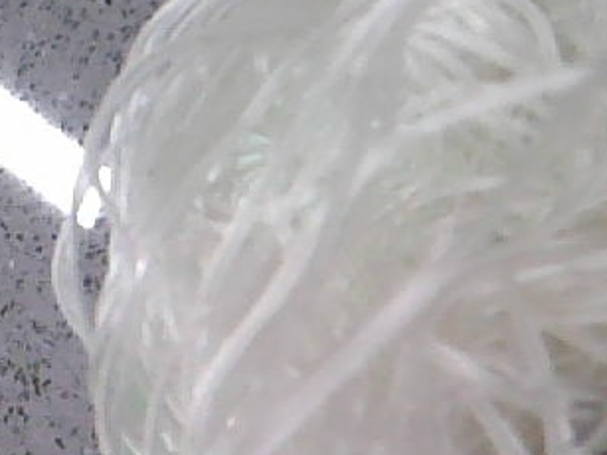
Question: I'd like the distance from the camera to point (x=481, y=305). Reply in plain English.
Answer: The depth at point (x=481, y=305) is 4.5 inches.

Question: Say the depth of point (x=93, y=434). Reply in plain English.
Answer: Point (x=93, y=434) sits 9.0 inches from the camera.

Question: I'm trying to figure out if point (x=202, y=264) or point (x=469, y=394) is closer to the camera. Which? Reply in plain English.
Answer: Between point (x=469, y=394) and point (x=202, y=264), the nearer to the camera turns out to be point (x=469, y=394).

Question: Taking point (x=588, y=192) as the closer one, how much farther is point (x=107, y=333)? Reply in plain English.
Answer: Along the optical axis, point (x=107, y=333) is offset behind point (x=588, y=192) by 1.1 inches.

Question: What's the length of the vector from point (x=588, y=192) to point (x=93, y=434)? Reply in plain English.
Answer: In the real scene, point (x=588, y=192) and point (x=93, y=434) are separated by 5.6 inches, point to point.

